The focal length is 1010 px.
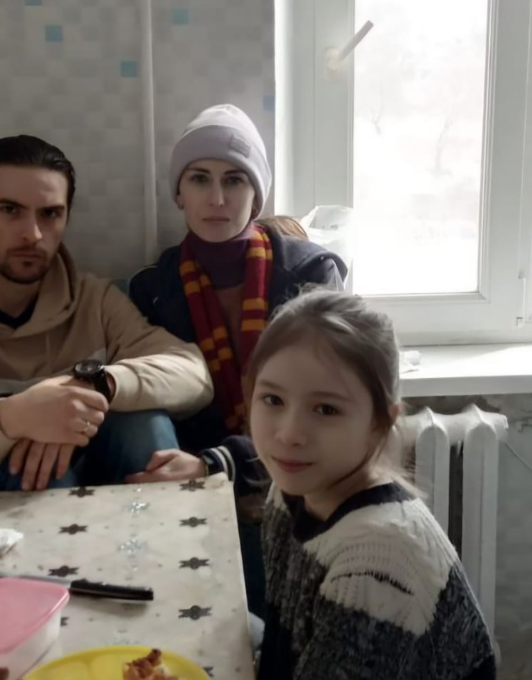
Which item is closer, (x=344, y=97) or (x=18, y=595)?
(x=18, y=595)

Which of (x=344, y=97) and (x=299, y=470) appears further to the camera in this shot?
(x=344, y=97)

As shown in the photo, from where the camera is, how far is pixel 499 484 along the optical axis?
2242 mm

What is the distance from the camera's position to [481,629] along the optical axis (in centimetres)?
105

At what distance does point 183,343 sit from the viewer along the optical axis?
5.99 ft

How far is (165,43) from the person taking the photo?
1.94 metres

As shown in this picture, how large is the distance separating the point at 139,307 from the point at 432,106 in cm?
84

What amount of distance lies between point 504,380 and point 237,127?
0.80 metres

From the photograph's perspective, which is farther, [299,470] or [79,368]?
[79,368]

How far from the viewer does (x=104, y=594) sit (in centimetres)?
114

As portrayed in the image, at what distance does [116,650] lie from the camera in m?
1.02

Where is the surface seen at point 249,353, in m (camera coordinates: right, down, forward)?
(-0.03, 0.03, 1.89)

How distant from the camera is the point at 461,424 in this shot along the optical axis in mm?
2082

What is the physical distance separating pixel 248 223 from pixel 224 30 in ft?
1.26

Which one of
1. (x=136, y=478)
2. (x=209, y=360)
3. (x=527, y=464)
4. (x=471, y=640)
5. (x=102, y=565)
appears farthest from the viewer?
(x=527, y=464)

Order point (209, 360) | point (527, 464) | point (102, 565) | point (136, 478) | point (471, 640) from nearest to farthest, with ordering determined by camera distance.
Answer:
point (471, 640) → point (102, 565) → point (136, 478) → point (209, 360) → point (527, 464)

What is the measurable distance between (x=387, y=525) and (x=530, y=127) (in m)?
1.51

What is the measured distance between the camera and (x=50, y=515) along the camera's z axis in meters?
1.37

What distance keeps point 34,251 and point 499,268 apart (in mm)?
1115

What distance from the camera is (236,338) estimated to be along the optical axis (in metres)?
1.93

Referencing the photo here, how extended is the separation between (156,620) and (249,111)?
1.17 metres

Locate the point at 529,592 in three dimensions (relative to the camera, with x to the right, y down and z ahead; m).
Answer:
(0.60, 0.57, 2.30)

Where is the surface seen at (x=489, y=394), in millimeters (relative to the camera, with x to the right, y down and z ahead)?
(481, 117, 2177)
